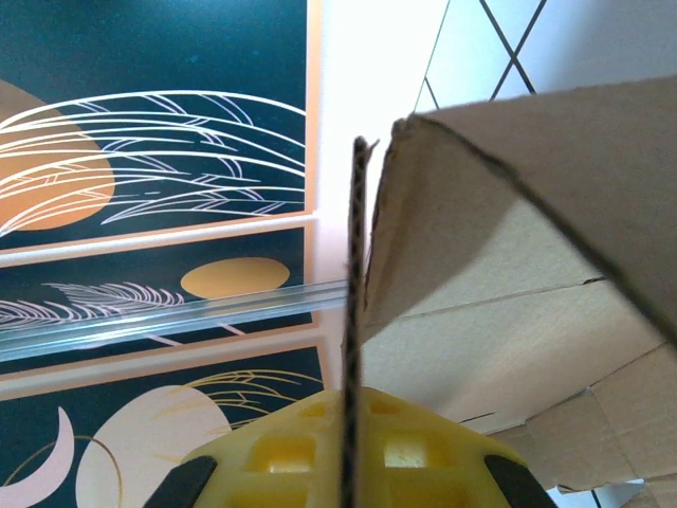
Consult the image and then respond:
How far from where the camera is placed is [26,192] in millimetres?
421

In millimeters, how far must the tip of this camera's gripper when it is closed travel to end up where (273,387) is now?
690

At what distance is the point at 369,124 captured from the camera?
43.0 centimetres

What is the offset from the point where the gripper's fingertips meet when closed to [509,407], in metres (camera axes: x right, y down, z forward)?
(0.095, 0.051, 0.144)

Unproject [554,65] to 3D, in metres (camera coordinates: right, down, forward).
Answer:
(0.116, -0.104, 0.222)

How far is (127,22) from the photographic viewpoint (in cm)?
29.0

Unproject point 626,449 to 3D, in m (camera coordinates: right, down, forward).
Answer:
(0.146, 0.096, 0.209)

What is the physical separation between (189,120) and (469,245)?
35.0cm

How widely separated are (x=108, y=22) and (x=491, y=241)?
0.32 metres

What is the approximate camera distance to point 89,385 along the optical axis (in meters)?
0.72

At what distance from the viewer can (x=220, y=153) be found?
1.404ft

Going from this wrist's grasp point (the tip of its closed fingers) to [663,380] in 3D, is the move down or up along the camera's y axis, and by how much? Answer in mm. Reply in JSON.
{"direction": "down", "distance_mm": 20}

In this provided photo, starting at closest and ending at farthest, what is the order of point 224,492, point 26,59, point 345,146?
point 224,492 < point 26,59 < point 345,146

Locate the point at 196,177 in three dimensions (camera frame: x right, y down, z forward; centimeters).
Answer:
(-15.4, -8.8, 45.3)

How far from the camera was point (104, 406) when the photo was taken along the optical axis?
0.71 meters

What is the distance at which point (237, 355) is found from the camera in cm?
76.3

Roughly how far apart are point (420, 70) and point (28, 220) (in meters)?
0.45

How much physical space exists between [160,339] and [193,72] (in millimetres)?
561

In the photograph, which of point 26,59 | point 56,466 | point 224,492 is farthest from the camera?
point 56,466

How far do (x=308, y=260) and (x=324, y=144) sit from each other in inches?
11.18

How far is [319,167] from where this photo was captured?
0.48m

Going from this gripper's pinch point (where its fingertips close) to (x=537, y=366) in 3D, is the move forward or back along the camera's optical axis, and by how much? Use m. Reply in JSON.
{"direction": "forward", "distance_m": 0.088}

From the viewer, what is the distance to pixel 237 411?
2.376ft

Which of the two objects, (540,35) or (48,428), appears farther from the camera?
(48,428)

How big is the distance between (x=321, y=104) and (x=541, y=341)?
309 mm

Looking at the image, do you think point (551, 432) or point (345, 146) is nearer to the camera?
point (551, 432)

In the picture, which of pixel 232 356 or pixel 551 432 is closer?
pixel 551 432
